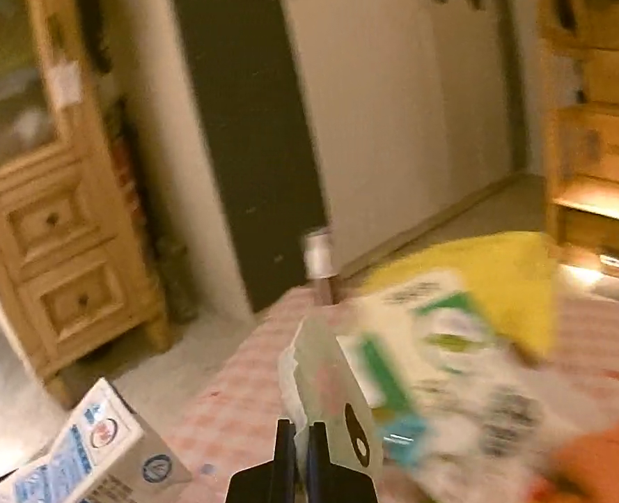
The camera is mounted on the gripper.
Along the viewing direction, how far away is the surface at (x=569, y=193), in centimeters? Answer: About 124.7 centimeters.
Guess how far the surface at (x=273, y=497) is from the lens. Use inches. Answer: It's about 3.2 inches away.
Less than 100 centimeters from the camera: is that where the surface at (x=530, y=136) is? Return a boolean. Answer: false
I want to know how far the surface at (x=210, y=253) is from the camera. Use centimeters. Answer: It's roughly 133.0 centimeters from the lens.
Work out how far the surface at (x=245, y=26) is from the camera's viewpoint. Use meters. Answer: Approximately 1.107 meters.
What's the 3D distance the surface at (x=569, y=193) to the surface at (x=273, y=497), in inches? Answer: About 58.3 inches.
